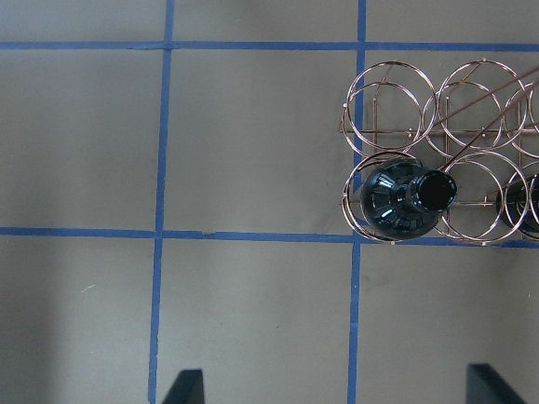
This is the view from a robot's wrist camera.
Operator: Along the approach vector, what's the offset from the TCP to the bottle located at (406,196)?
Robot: About 14.1 cm.
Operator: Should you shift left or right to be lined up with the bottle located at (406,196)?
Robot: Going by the photo, right.
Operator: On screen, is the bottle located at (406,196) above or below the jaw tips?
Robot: The bottle located at (406,196) appears above the jaw tips in the photo.
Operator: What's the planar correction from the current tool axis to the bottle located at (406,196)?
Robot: Move the gripper 6.0 cm right and 6.0 cm up.
